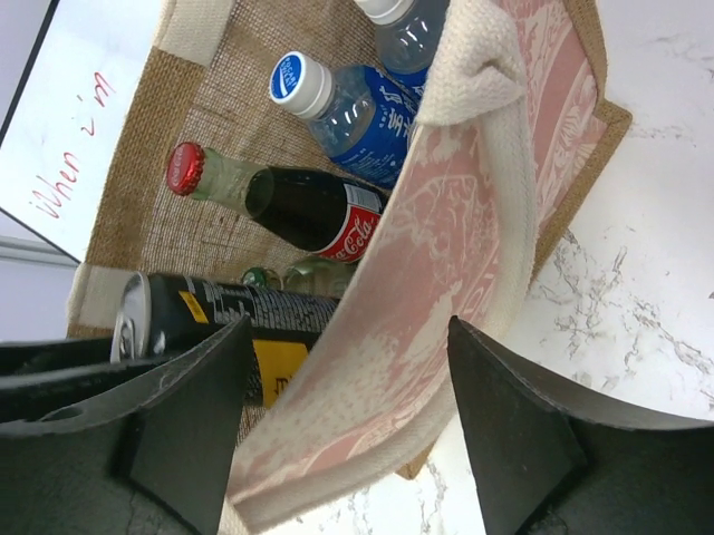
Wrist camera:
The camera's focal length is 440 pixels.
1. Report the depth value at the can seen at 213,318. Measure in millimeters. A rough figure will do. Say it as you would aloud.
one hundred seventy-one millimetres
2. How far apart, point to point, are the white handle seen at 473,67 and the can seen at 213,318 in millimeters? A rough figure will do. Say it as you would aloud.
one hundred twenty-seven millimetres
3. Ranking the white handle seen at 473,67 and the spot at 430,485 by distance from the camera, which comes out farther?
the spot at 430,485
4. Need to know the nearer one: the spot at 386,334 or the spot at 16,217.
the spot at 386,334
